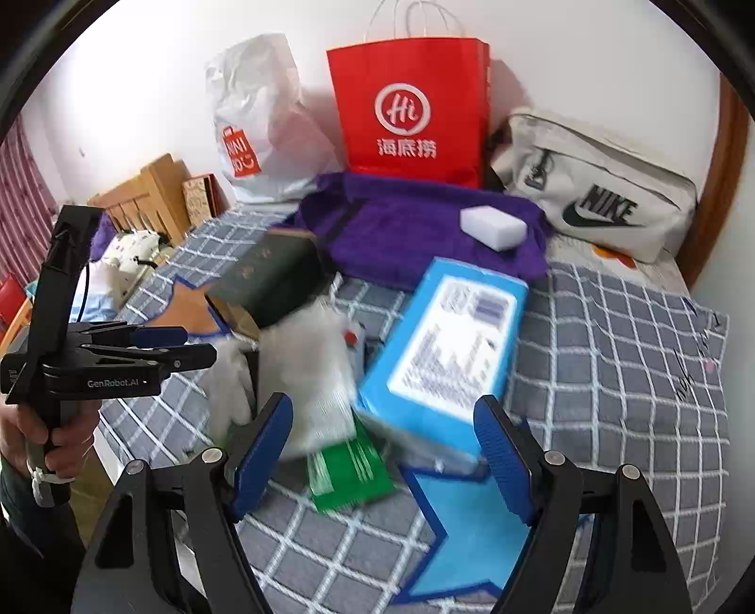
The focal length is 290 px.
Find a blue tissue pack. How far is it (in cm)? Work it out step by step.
Position in the image: (449, 350)
Endpoints: (390, 336), (505, 379)
Apparent span = sqrt((505 - 390)^2 + (379 - 336)^2) = 123 px
Real span ≈ 8.7 cm
Distance from the camera = focal length * real span / apparent span = 290 * 8.7 / 123 = 20.5 cm
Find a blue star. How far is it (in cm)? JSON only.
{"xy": [481, 540], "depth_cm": 15.4}
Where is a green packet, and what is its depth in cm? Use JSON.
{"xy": [347, 472], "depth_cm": 17.7}
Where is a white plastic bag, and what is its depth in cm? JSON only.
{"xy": [273, 150], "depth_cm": 38.5}
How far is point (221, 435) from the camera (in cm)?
20.3
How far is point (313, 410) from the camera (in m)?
0.19
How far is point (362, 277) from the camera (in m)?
0.32
